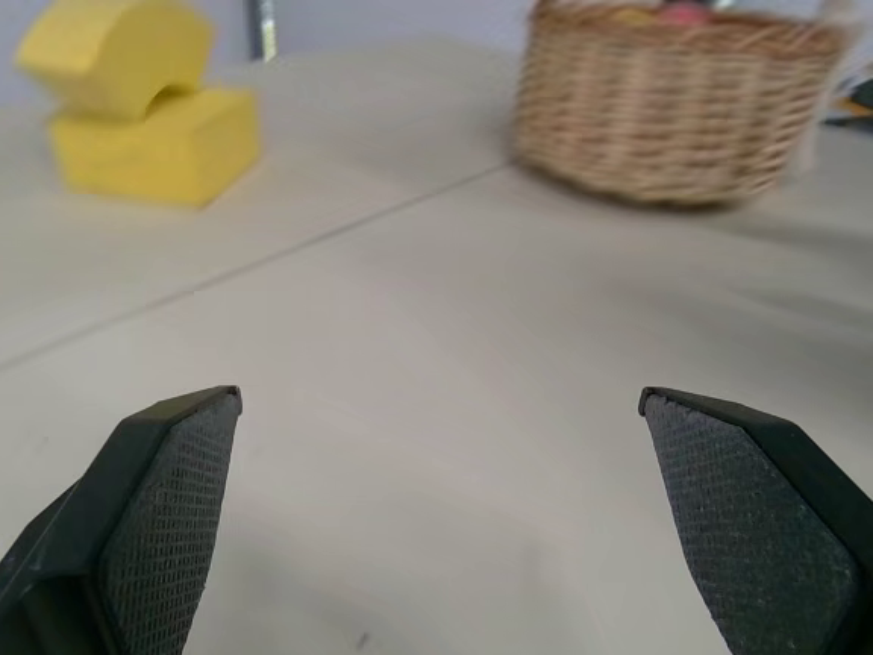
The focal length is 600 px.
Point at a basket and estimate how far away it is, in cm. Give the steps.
Position in the image: (676, 115)
Endpoints: (516, 104), (831, 104)
Span in pixels = 831 - 516 = 315 px
Physical span: about 19.6 cm
Distance = focal length * physical span / span in pixels = 600 * 19.6 / 315 = 37.3 cm
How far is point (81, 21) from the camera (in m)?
0.344
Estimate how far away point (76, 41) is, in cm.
33.9
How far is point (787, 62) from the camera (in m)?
0.333
